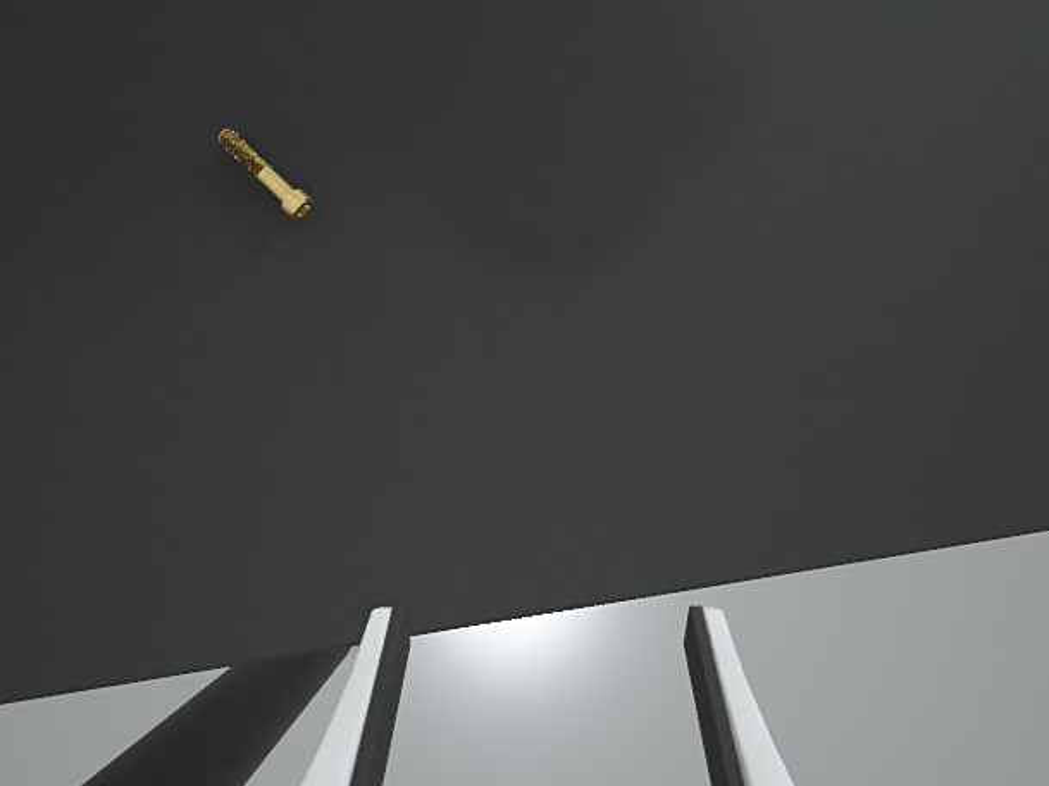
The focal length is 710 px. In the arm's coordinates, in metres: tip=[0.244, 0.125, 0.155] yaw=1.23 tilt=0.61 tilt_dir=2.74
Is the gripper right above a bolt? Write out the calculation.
Bolt: at (267, 176)
Spot straight below the gripper: (529, 514)
Error right in the image: about -0.109 m
Error up in the image: about 0.140 m
Image right, in the arm's axes = (cos(yaw), sin(yaw)) = (cos(1.23), sin(1.23)) = (0.334, 0.942)
Image up, in the arm's axes = (-sin(yaw), cos(yaw)) = (-0.942, 0.334)
Move = error right * image right + error up * image up = -0.109 * (0.334, 0.942) + 0.140 * (-0.942, 0.334) = (-0.168, -0.056) m
Target = tip + move = (0.244, 0.125) + (-0.168, -0.056) = (0.076, 0.069) m
Length of the move = sqrt((-0.168)^2 + (-0.056)^2) = 0.177 m
Lined up (within 0.02 m)? 0.177 >= 0.02, so no
